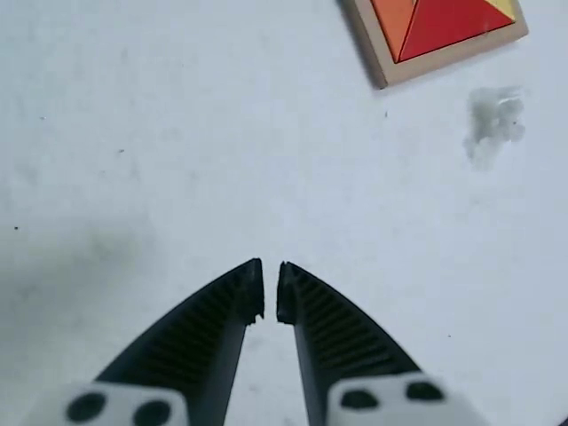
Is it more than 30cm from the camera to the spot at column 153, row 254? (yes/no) no
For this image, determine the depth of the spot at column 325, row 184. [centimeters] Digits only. 21.8
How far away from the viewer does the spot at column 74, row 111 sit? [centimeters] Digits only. 17.6
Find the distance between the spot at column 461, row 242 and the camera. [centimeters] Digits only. 25.0
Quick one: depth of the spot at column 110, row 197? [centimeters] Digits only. 17.8
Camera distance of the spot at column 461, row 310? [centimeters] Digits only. 24.6
